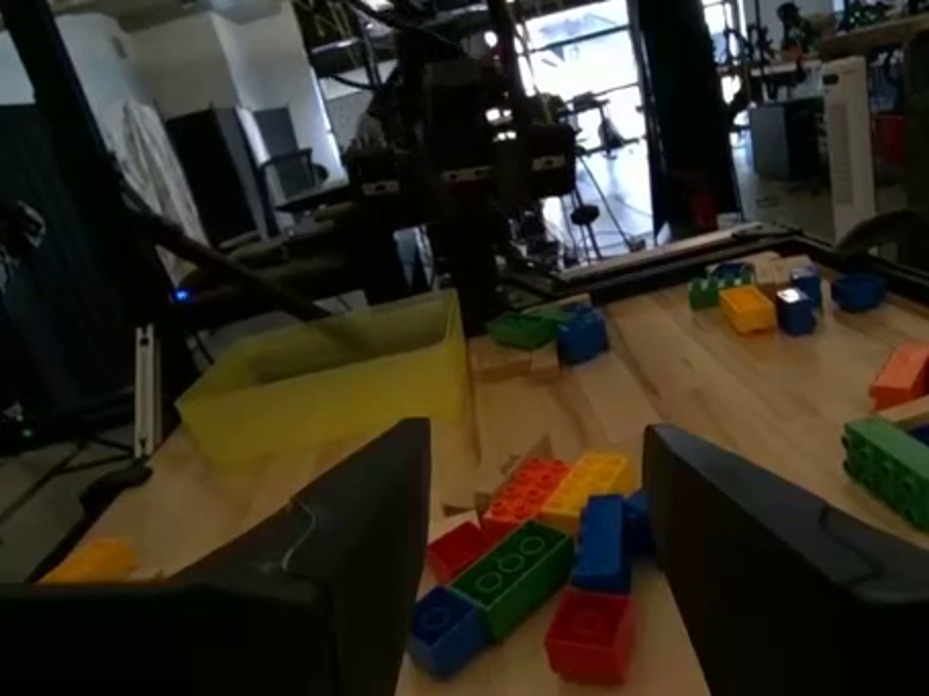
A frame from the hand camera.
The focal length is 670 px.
What would it take, sideways and vertically, for the arm to point at the yellow block near (601, 474)? Answer: right: 6.0 centimeters, then down: 16.6 centimeters
How far away is the green brick near (519, 574) from the hand's fingertips? Answer: 24.4 centimeters
